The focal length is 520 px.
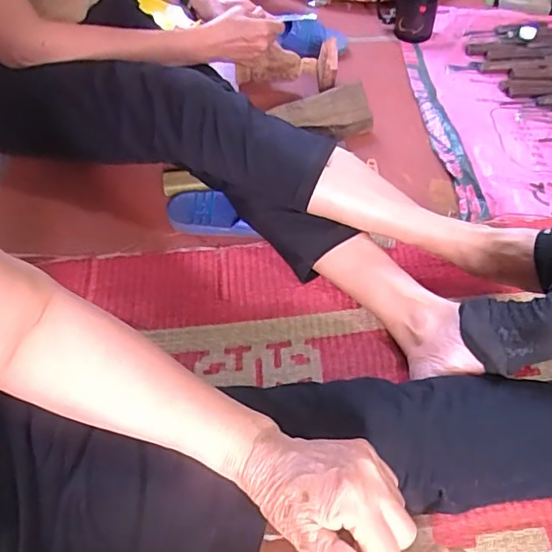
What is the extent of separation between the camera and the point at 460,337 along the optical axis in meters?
0.513

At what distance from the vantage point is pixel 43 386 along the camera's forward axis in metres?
0.362

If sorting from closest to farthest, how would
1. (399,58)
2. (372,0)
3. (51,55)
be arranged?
(51,55), (399,58), (372,0)

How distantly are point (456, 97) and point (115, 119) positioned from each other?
0.580 meters

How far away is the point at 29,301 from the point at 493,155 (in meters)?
0.697

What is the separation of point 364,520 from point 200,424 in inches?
4.99

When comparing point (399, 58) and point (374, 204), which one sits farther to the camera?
point (399, 58)

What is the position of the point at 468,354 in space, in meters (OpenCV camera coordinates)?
(0.195, 0.080, 0.507)

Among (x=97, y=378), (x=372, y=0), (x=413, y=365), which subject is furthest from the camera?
(x=372, y=0)

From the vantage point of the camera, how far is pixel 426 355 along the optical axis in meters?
0.537

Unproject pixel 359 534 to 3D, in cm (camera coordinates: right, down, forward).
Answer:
(5.2, 15.9, 31.5)

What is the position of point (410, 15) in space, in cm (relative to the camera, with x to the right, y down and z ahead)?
(26.2, -50.7, 98.0)

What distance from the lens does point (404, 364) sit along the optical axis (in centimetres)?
58.7

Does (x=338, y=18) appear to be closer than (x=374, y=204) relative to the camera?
No

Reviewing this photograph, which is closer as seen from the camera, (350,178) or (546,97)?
(350,178)

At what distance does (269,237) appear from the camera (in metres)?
0.664

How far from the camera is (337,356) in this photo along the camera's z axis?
0.594 meters

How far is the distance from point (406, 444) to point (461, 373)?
0.384 feet

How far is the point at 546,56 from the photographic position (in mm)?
913

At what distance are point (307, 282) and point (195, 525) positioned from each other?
0.318 metres

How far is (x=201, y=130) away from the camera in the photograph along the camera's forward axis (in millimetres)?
583

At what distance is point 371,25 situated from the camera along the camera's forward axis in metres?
1.027

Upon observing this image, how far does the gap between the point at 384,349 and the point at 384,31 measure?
0.717 meters
